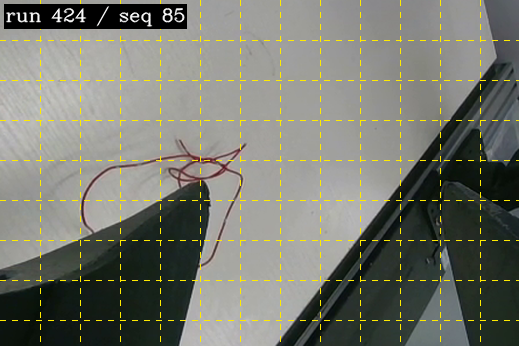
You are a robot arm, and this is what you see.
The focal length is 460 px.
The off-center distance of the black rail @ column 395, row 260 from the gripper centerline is 8.2cm to the right.
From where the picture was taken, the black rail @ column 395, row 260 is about 54.6cm away.
